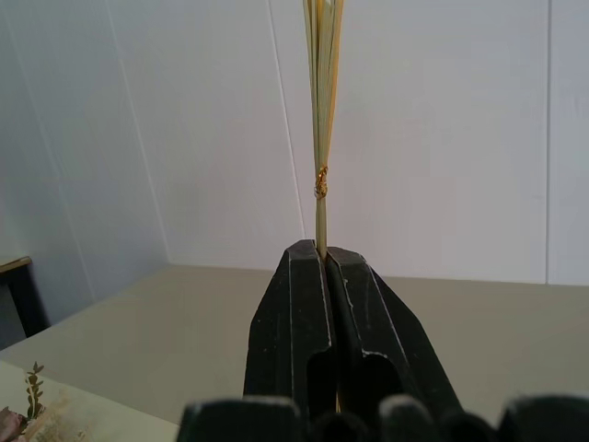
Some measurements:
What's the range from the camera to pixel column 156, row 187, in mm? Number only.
853

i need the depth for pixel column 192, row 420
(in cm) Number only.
4.7

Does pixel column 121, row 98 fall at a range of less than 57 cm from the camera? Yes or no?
No

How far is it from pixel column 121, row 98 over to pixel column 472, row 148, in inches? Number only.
29.2

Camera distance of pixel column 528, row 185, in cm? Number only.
49.4

